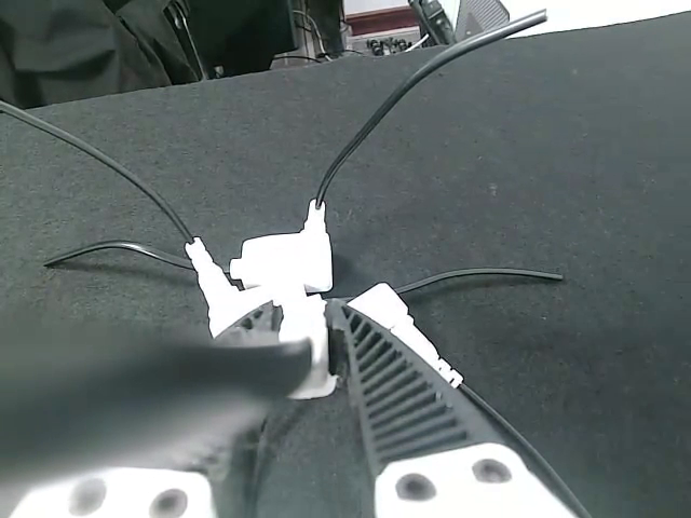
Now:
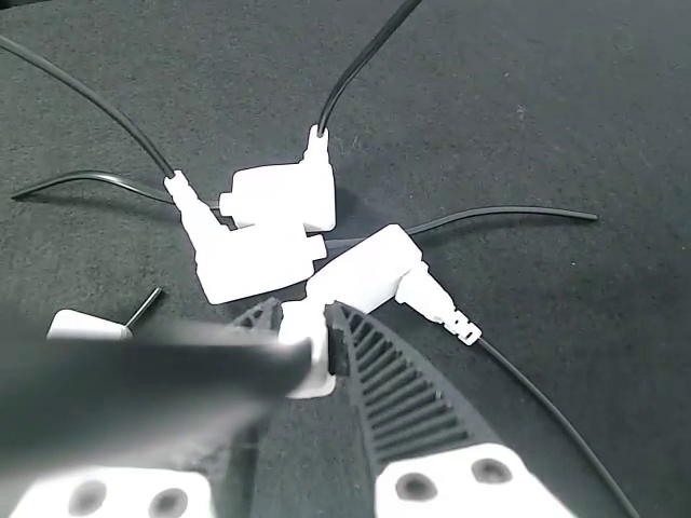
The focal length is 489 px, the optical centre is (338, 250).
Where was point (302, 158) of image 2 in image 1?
[303, 228]
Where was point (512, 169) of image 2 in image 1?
[487, 237]
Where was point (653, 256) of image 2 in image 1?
[614, 310]
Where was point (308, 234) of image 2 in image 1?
[308, 294]
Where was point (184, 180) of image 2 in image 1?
[201, 246]
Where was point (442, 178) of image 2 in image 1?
[426, 245]
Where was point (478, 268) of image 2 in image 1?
[460, 322]
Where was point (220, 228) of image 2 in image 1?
[231, 288]
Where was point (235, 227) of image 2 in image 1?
[243, 288]
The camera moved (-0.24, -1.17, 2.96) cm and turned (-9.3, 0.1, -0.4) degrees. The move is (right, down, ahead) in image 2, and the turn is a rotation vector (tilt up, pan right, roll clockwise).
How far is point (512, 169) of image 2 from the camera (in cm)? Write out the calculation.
Match in image 1: (487, 237)
Lens distortion: small
Corrected for the turn = (487, 237) rotated by (9.3, -0.1, 0.4) degrees = (489, 158)
Shift in x = 489 - 512 = -23 px
Pixels from centre = 489 - 338 = 151 px
Depth = (focal length * move right - pixels from centre * move ahead) / shift = (489 * (-0.24) - 151 * 2.96) / (-23) = (-117.36 - 446.96) / (-23) = -564.32 / (-23) = 24.5 cm
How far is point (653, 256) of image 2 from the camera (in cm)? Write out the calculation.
Match in image 1: (614, 310)
Lens distortion: small
Corrected for the turn = (614, 310) rotated by (9.3, -0.1, 0.4) degrees = (611, 232)
Shift in x = 611 - 653 = -42 px
Pixels from centre = 611 - 338 = 273 px
Depth = (focal length * move right - pixels from centre * move ahead) / shift = (489 * (-0.24) - 273 * 2.96) / (-42) = (-117.36 - 808.08) / (-42) = -925.44 / (-42) = 22.0 cm
